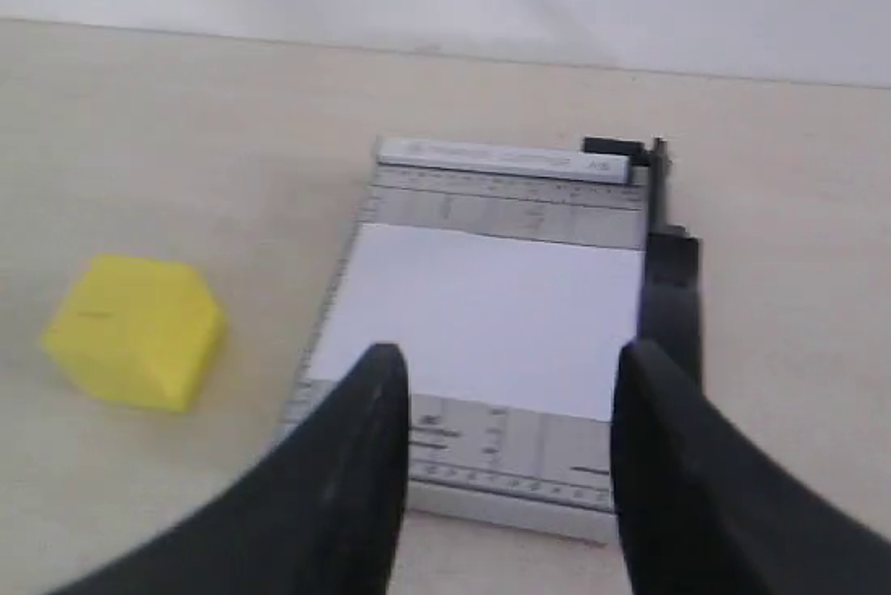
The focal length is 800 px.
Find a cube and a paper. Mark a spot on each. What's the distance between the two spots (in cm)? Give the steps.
Cube: at (133, 329), depth: about 42.5 cm
Paper: at (480, 316), depth: about 43.7 cm
Gap in the image plane: about 18.2 cm
Depth gap = 43.7 - 42.5 = 1.2 cm
Distance = sqrt(gap in the image plane^2 + depth gap^2) = sqrt(18.2^2 + 1.2^2) = 18.2 cm
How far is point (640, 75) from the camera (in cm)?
62.3
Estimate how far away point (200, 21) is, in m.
0.691
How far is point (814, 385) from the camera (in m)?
0.435
